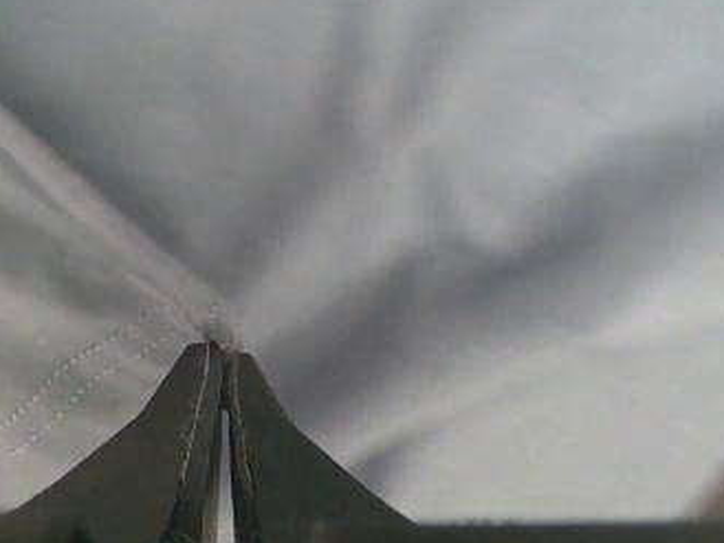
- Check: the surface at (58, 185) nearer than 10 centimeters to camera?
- no
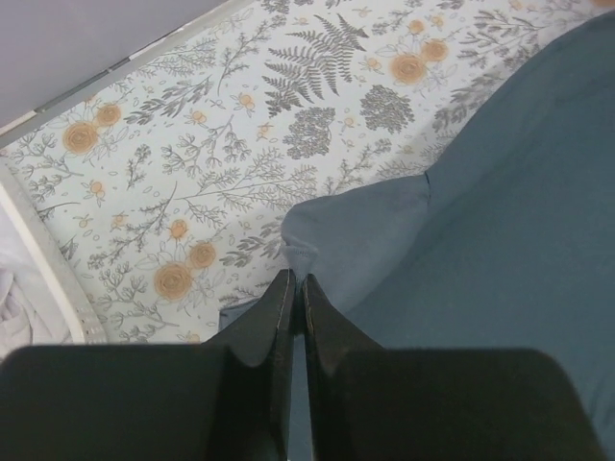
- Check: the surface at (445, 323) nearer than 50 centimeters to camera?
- yes
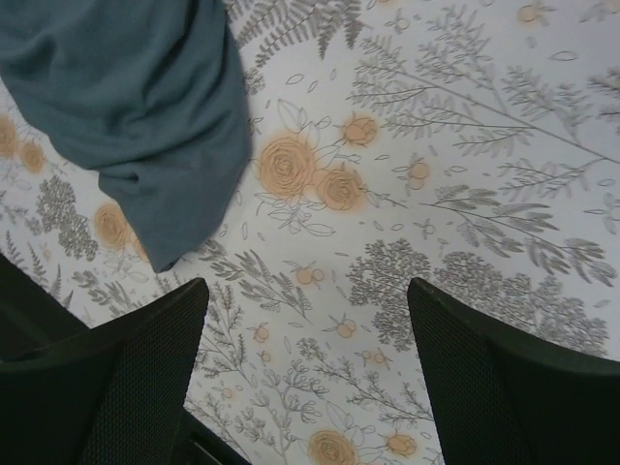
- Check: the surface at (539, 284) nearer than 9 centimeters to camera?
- no
